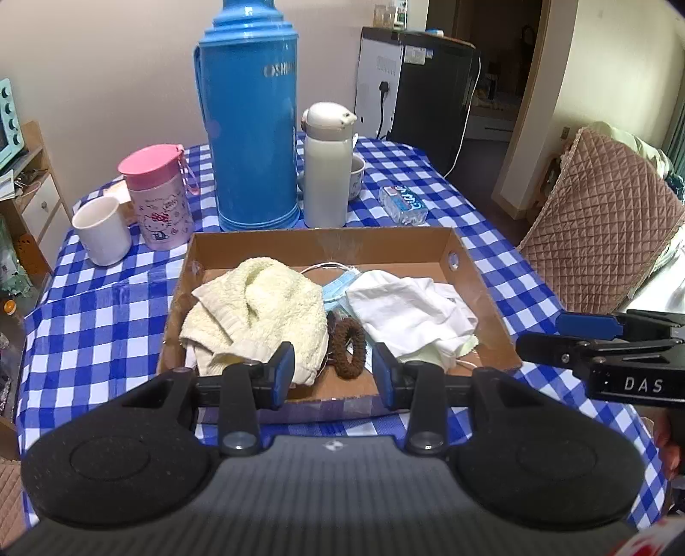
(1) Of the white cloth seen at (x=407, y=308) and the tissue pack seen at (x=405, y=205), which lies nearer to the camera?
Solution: white cloth
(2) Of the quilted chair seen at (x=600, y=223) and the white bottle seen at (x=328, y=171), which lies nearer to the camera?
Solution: white bottle
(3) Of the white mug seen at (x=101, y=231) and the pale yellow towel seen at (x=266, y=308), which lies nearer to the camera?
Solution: pale yellow towel
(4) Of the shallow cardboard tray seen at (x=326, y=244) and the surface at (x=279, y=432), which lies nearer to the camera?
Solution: surface at (x=279, y=432)
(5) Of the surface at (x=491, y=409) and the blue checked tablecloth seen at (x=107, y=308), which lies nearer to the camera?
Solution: surface at (x=491, y=409)
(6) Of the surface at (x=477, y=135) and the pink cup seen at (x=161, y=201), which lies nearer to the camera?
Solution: pink cup seen at (x=161, y=201)
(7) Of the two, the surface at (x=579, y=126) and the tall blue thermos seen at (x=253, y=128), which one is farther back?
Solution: surface at (x=579, y=126)
